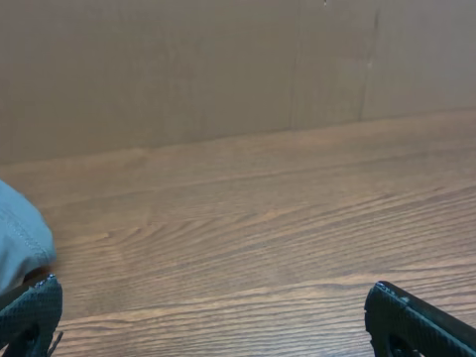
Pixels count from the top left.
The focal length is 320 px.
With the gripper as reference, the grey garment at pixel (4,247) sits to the left.
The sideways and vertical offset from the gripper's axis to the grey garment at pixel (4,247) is 7.6 in left and 4.4 in down.
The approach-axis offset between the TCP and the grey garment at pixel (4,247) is 6.4 in.
